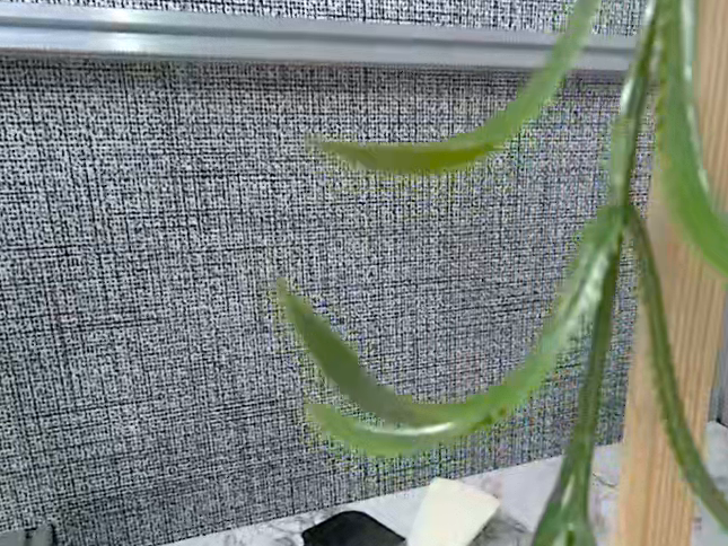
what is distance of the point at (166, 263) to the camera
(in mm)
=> Depth: 720 mm.
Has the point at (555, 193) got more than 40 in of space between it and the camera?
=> nope
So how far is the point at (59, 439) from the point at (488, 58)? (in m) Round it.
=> It's about 0.50 m.
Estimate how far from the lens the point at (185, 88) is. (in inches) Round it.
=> That's 27 in.
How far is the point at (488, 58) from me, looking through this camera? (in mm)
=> It's roughly 716 mm from the lens.
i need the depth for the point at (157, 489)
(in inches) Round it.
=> Roughly 30 in from the viewpoint.
